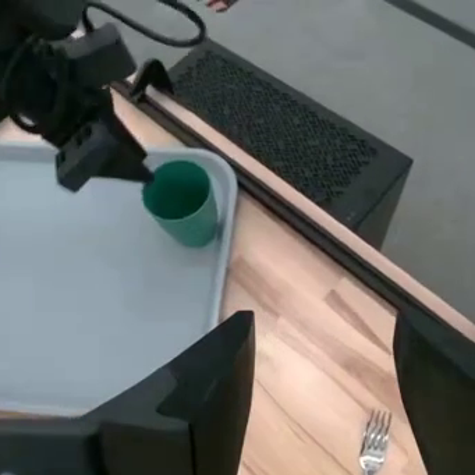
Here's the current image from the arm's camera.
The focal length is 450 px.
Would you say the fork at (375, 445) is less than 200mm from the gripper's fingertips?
no

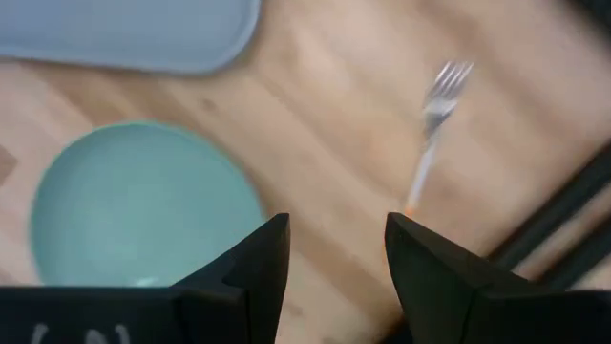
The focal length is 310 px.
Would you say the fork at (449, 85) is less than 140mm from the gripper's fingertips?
no

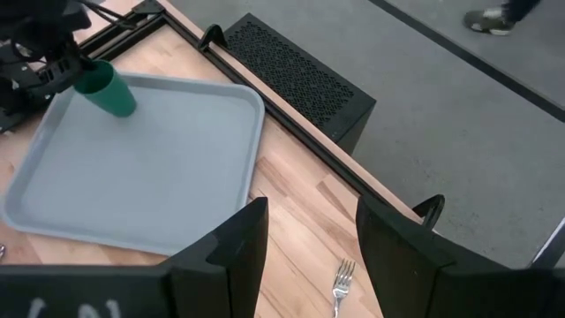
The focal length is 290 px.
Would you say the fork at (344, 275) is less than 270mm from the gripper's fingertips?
no

